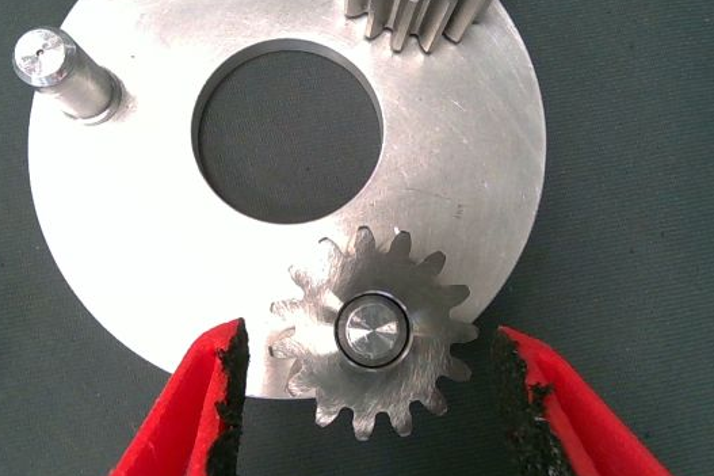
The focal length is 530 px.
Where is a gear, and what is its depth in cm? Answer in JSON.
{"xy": [370, 336], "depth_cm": 10.2}
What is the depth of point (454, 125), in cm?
13.9
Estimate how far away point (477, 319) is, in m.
0.138
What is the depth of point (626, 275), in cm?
14.0
